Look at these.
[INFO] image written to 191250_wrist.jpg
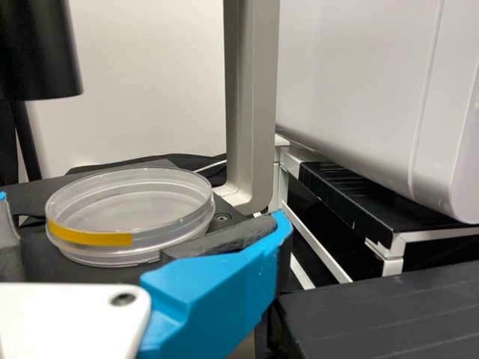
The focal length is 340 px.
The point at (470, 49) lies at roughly 0.171 m from the camera.
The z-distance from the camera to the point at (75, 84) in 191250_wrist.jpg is 0.165 m.
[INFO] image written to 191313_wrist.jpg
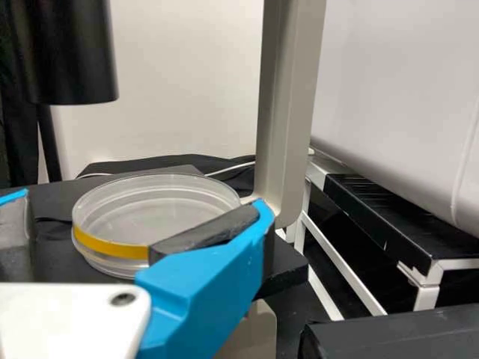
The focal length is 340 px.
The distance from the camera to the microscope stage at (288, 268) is 0.164 m.
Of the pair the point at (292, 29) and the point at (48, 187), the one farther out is the point at (48, 187).
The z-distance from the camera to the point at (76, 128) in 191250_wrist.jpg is 0.652 m.
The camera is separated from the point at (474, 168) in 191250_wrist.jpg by 0.189 m.
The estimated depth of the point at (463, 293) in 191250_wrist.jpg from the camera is 0.162 m.
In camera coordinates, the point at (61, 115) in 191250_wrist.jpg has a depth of 0.638 m.
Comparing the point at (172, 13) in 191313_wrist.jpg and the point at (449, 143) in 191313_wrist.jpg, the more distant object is the point at (172, 13) in 191313_wrist.jpg.
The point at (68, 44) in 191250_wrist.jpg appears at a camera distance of 0.159 m.
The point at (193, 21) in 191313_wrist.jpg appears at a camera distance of 0.626 m.
